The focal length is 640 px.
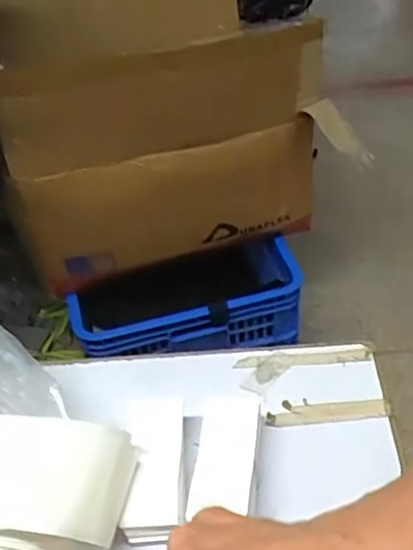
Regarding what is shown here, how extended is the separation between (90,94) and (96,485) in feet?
2.334

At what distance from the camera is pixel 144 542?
33.5 centimetres

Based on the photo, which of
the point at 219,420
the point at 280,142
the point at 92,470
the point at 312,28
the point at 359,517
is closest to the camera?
the point at 359,517

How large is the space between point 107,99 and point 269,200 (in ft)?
1.126

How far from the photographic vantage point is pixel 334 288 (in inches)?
56.25

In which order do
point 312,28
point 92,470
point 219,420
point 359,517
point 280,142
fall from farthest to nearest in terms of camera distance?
point 280,142 → point 312,28 → point 219,420 → point 92,470 → point 359,517

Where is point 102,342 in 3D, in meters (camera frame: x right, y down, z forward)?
(-0.173, 0.113, 1.069)

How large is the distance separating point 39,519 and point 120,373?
0.455 ft

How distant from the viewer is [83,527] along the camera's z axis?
0.964 ft

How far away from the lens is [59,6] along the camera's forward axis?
120.8 centimetres

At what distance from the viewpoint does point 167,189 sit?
1010 millimetres

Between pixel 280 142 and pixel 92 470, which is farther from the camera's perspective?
pixel 280 142

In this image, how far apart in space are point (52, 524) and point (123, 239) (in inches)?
30.64

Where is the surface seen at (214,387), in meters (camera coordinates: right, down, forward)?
(0.005, 0.072, 0.408)

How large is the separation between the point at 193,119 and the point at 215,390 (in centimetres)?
68.9

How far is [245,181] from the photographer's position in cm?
107.4

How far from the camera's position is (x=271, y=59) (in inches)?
37.60

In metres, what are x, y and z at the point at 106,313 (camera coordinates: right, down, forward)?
(-0.186, 0.073, 1.194)

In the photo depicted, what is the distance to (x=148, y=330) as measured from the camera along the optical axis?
107.9 centimetres

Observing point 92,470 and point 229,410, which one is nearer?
point 92,470

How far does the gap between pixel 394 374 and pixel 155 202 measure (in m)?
0.612

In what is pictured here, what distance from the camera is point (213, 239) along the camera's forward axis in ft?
3.726

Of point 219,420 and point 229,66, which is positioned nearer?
point 219,420
